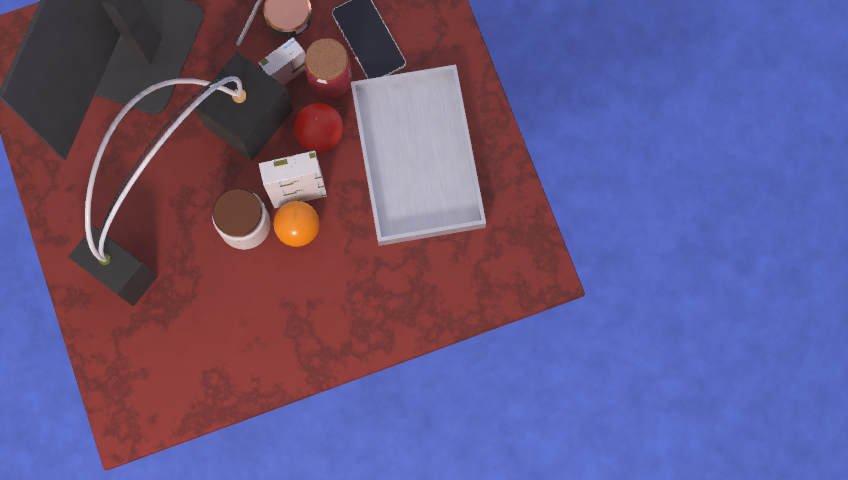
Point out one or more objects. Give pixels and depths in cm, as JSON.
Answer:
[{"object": "jar", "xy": [241, 218], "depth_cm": 207.4}]

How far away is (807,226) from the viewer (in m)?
2.88

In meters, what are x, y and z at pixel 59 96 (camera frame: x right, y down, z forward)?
(-0.566, -0.223, 1.940)

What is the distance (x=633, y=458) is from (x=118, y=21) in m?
1.47

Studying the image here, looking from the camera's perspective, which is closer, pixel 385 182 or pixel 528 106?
pixel 385 182

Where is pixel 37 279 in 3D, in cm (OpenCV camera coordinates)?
(-87.9, 9.0, 284.3)

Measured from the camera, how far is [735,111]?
9.623 feet

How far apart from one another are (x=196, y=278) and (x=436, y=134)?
488mm

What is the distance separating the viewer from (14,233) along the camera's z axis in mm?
2865

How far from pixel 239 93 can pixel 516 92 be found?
1.02 m

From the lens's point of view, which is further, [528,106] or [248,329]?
[528,106]

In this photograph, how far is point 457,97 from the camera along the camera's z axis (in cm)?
220.1

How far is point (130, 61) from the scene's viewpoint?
2223 mm

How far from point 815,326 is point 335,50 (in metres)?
1.35

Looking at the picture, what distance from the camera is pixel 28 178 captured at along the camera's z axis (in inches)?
86.13

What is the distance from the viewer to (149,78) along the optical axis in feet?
7.27

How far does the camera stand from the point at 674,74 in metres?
2.95
